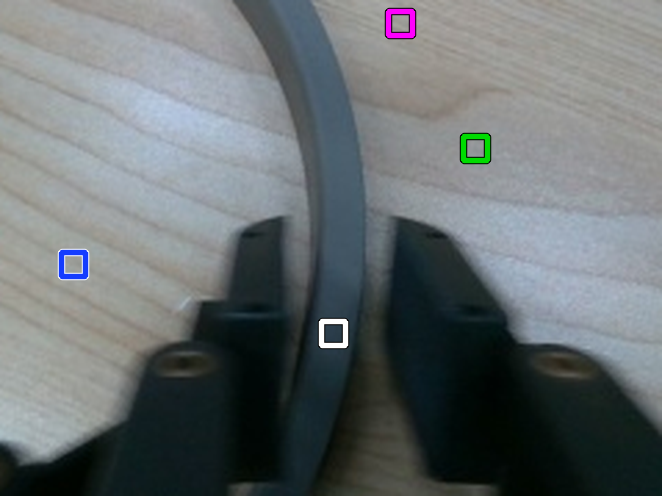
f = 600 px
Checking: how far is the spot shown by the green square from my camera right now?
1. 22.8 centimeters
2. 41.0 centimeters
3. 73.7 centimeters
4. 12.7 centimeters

4.

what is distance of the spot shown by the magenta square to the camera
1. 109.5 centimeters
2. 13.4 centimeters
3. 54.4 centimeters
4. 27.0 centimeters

2.

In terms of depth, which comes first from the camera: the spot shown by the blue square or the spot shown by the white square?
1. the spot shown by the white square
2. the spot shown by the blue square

1.

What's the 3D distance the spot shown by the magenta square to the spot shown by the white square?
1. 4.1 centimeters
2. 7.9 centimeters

2.

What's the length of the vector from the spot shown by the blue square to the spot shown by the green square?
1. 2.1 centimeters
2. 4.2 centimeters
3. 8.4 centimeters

3.

